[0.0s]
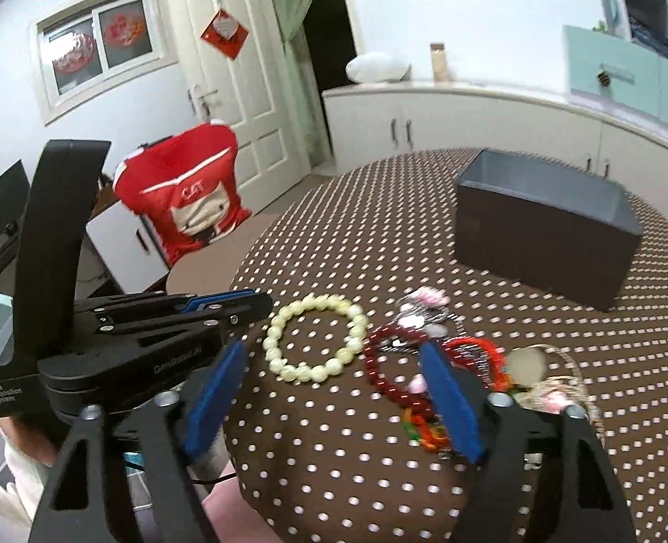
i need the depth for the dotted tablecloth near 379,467 ~4.4 inches
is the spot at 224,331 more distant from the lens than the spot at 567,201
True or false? false
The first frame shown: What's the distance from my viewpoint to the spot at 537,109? ~24.2 inches
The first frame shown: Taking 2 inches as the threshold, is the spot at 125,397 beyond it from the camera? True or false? true
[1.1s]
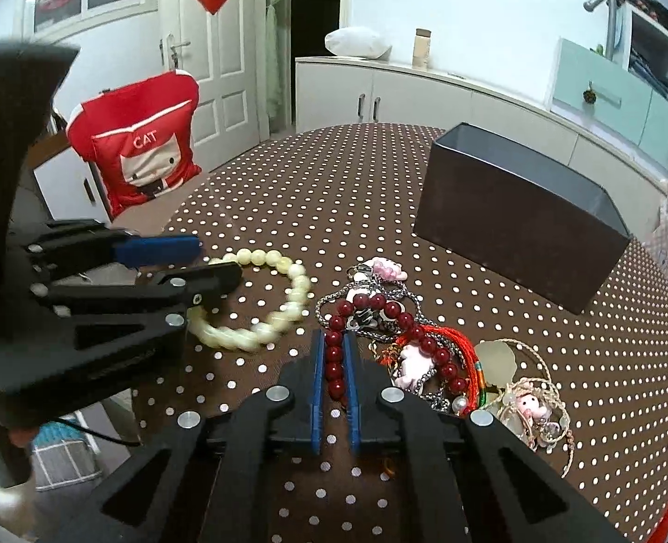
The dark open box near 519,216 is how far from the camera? ~5.5 inches
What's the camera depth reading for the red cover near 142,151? ~26.1 inches
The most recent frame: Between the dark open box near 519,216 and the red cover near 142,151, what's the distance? ~36.1 inches
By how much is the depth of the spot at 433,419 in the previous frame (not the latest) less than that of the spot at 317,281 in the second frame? 1.4 inches
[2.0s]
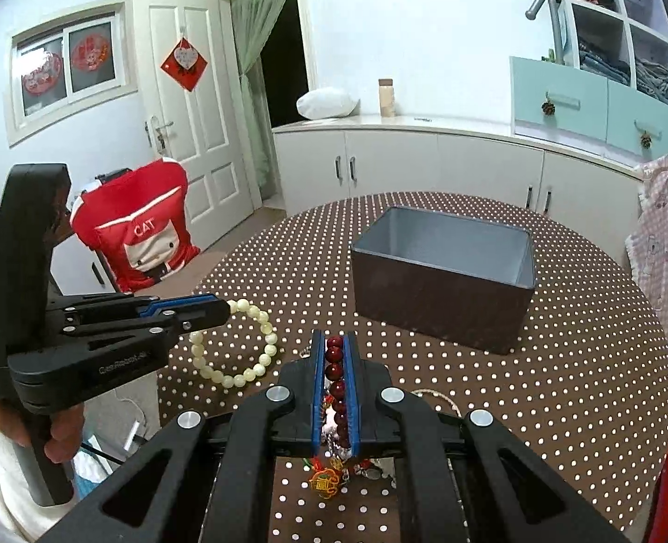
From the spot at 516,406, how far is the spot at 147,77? ~77.7 inches
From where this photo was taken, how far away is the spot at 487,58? ~35.2 inches
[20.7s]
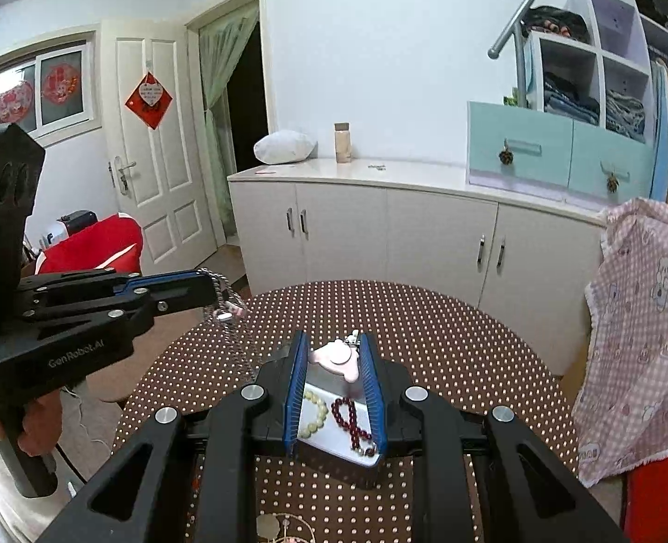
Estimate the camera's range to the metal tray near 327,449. ~7.4 inches
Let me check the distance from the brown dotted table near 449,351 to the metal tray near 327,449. ~9.0 inches
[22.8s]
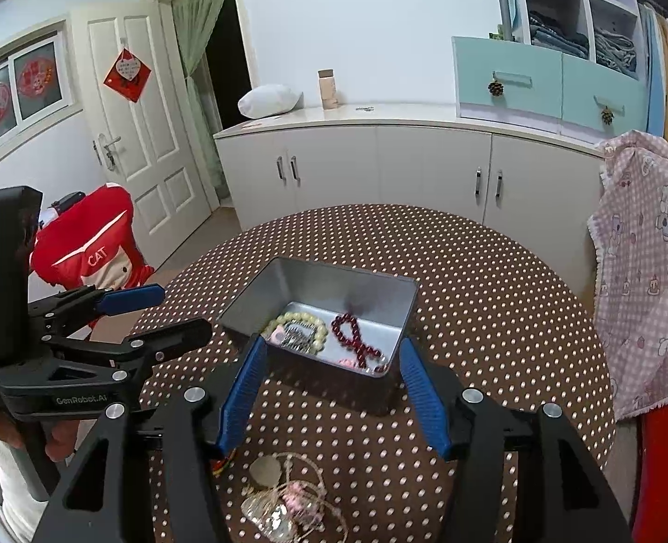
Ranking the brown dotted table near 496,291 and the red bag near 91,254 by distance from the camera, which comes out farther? the red bag
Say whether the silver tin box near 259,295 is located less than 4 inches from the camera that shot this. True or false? false
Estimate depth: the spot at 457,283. ~12.0 inches
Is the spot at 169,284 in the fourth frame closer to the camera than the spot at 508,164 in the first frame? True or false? true
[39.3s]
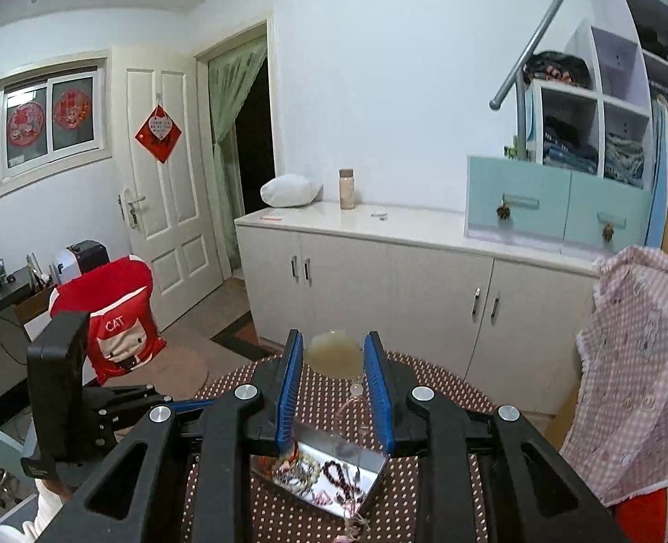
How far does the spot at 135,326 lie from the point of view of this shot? ~33.6 inches
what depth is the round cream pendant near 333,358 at ~4.7 inches
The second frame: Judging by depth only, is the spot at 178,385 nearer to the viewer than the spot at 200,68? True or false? true
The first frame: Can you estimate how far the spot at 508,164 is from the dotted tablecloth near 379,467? ~9.6 inches
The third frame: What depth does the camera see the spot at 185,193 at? ~34.9 inches
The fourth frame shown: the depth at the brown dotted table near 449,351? ~13.8 inches
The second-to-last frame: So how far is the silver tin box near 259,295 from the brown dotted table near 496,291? ~10.0 inches
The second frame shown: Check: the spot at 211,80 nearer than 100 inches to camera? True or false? true
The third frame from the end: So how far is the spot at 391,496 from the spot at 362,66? ~59.9 inches
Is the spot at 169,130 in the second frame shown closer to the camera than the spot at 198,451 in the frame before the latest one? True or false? false
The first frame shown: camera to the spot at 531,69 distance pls ~31.8 inches
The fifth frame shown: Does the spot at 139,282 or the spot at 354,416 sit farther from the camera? the spot at 139,282
